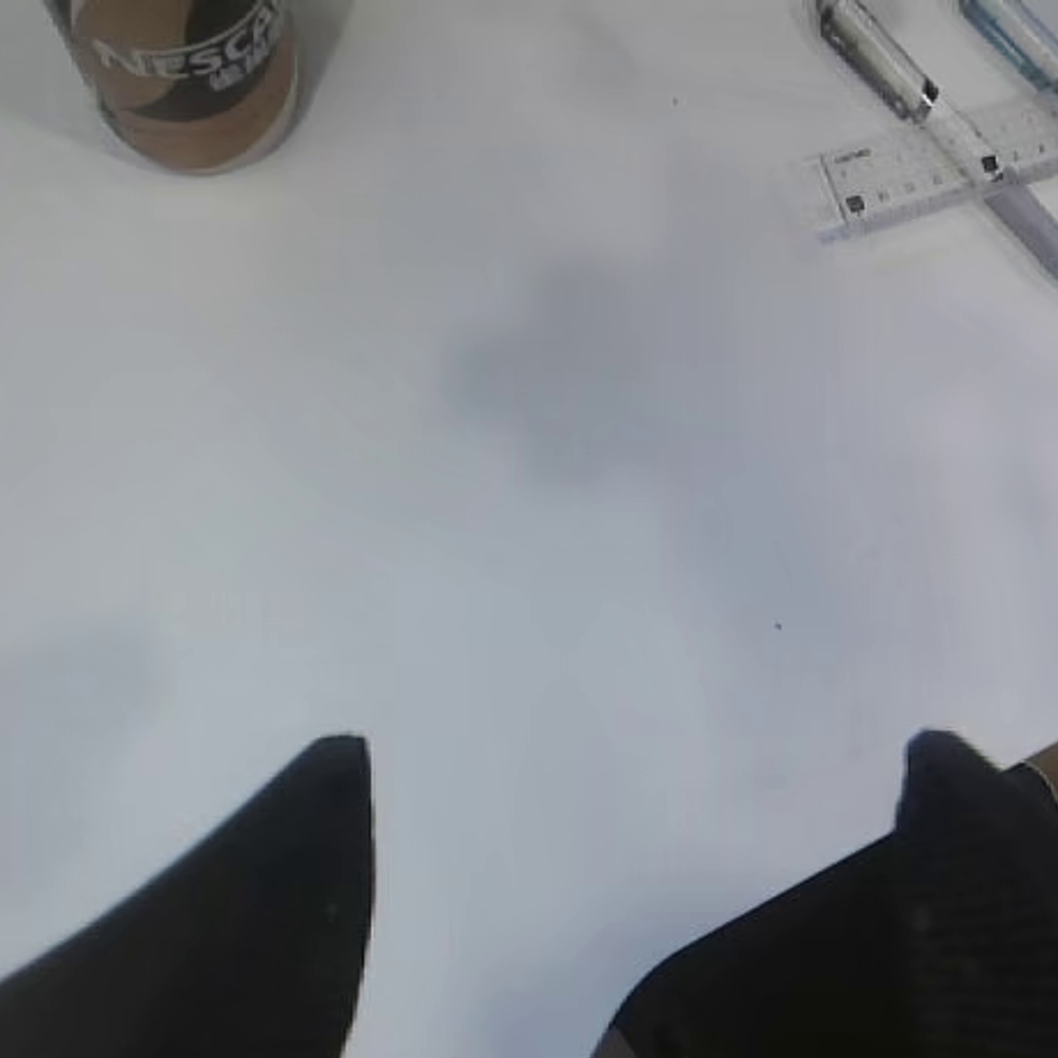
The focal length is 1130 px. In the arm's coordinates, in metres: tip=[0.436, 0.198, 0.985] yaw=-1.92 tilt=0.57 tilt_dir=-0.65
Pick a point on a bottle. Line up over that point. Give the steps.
Bottle: at (192, 79)
Spot straight below the gripper: (490, 749)
Gap right in the image ≈ -0.082 m
Gap up in the image ≈ 0.166 m
Image right, in the arm's axes = (cos(yaw), sin(yaw)) = (cos(-1.92), sin(-1.92)) = (-0.342, -0.940)
Image up, in the arm's axes = (-sin(yaw), cos(yaw)) = (0.940, -0.342)
Move = gap right * image right + gap up * image up = -0.082 * (-0.342, -0.940) + 0.166 * (0.940, -0.342) = (0.184, 0.020) m
Goal = tip + move = (0.436, 0.198) + (0.184, 0.020) = (0.620, 0.218) m
Length of the move = sqrt(0.184^2 + 0.020^2) = 0.185 m
Lined up before moving (within 0.02 m)? 0.185 >= 0.02, so no
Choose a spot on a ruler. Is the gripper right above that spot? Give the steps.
Ruler: at (904, 174)
Spot straight below the gripper: (490, 749)
Gap right in the image ≈ 0.130 m
Gap up in the image ≈ 0.186 m
Image right, in the arm's axes = (cos(yaw), sin(yaw)) = (cos(-1.92), sin(-1.92)) = (-0.342, -0.940)
Image up, in the arm's axes = (-sin(yaw), cos(yaw)) = (0.940, -0.342)
Move = gap right * image right + gap up * image up = 0.130 * (-0.342, -0.940) + 0.186 * (0.940, -0.342) = (0.130, -0.186) m
Goal = tip + move = (0.436, 0.198) + (0.130, -0.186) = (0.566, 0.012) m
Length of the move = sqrt(0.130^2 + (-0.186)^2) = 0.227 m
Lined up (within 0.02 m)? 0.227 >= 0.02, so no
